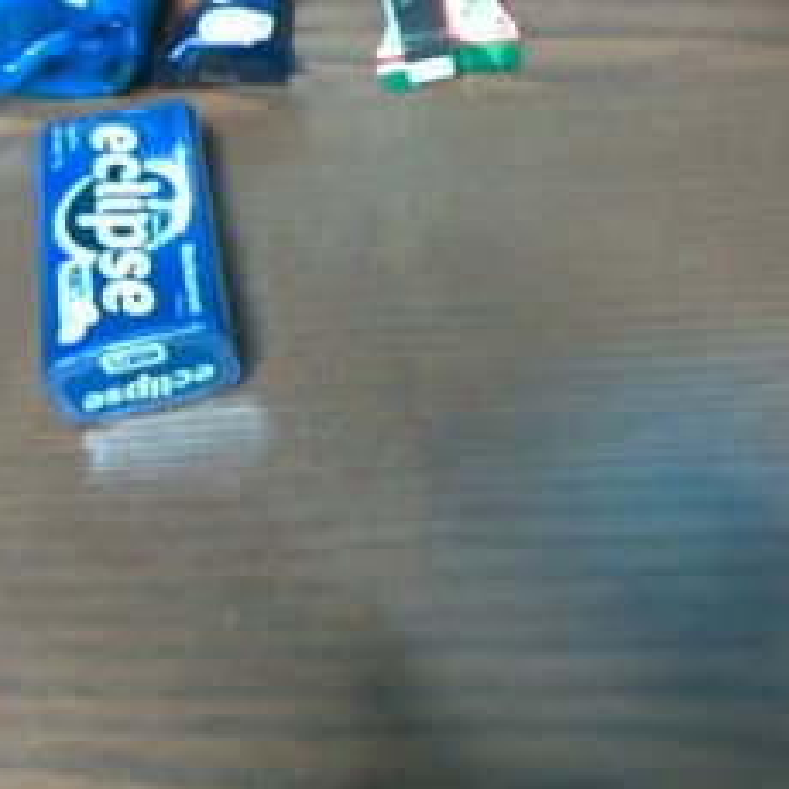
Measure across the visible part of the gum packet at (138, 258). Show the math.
Actual span ≈ 3.8 cm
Edge pixels: (37, 277), (213, 245)
Span in the image = sqrt((213 - 37)^2 + (277 - 245)^2) = 179 px
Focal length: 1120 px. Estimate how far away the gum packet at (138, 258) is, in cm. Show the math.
Depth = focal length * actual span / span in the image = 1120 * 3.8 / 179 = 23.8 cm
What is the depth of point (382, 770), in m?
0.200
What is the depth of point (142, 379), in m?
0.241
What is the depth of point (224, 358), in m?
0.243
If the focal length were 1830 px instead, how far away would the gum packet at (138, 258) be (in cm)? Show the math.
Depth = focal length * actual span / span in the image = 1830 * 3.8 / 179 = 38.8 cm
